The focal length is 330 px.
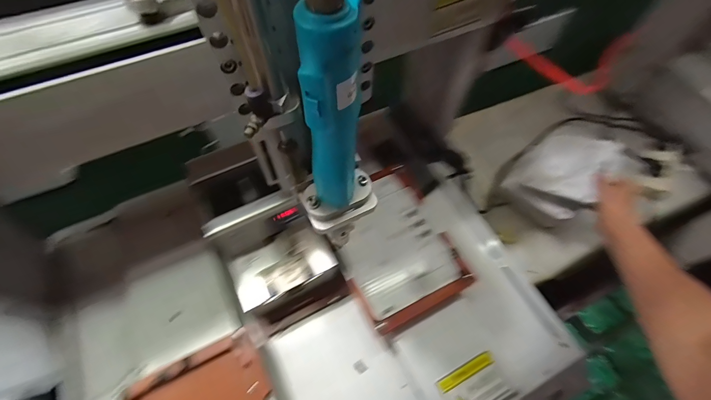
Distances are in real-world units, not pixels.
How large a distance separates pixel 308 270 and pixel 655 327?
1.296 feet

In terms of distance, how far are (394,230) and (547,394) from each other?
0.31 meters

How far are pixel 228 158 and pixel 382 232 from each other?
23.6 cm

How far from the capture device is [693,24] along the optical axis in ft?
2.55

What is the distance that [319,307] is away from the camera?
0.51m

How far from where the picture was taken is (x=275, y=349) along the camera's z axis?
46.8 cm

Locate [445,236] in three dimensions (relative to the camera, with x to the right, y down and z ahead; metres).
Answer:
(0.134, 0.055, 0.495)

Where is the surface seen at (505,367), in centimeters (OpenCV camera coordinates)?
(20.0, 22.3, 44.4)

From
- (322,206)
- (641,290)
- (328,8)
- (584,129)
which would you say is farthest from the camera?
(584,129)

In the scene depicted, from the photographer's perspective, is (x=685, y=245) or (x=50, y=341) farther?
(x=685, y=245)

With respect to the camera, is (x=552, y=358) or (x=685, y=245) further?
(x=685, y=245)

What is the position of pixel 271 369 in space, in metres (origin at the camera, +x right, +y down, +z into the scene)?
(-0.115, 0.232, 0.455)

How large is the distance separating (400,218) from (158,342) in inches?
14.76

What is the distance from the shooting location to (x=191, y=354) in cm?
40.7

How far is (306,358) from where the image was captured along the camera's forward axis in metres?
0.48

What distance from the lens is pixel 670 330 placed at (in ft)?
1.12

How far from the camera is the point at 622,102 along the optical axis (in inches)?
31.98

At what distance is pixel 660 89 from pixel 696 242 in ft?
1.41

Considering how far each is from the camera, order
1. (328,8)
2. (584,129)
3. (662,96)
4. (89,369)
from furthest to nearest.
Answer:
(584,129), (662,96), (89,369), (328,8)

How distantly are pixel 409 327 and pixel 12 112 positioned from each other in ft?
2.18

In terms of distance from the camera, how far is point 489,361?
1.448ft

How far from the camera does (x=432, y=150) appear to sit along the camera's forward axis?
60.1cm
